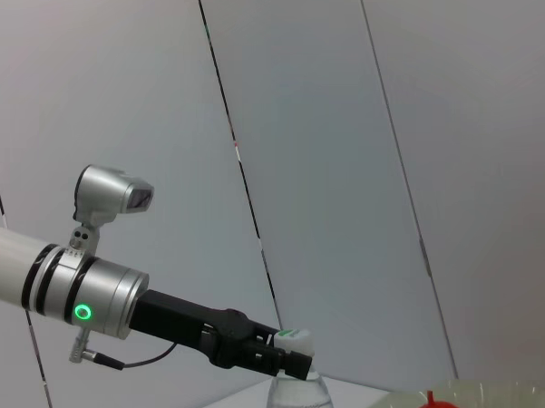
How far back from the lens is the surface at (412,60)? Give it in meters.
0.634 m
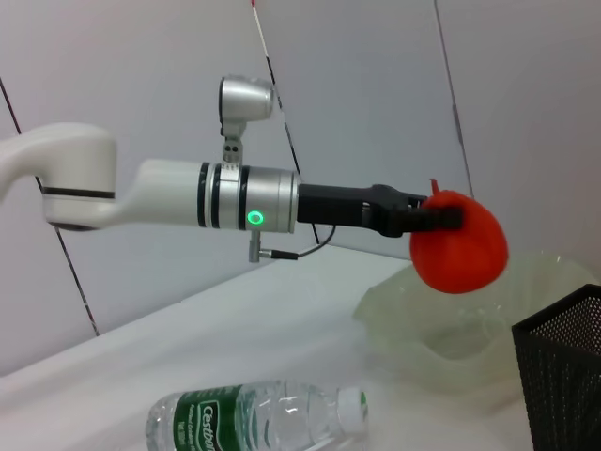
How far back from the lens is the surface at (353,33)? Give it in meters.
0.759 m
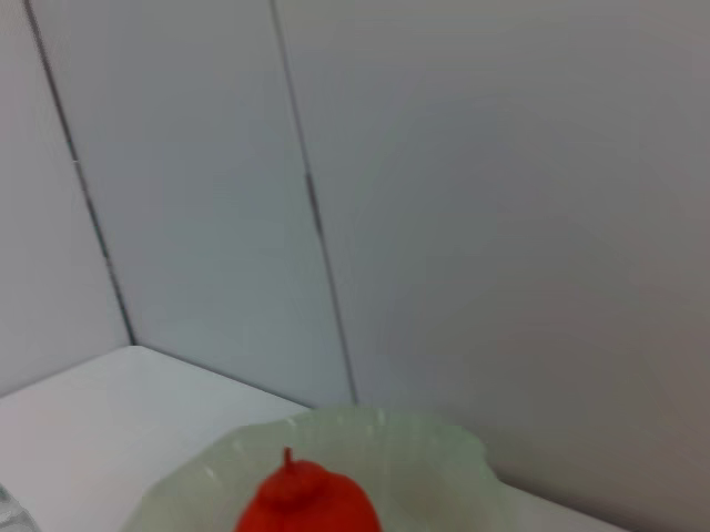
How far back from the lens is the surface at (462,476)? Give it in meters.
0.405 m
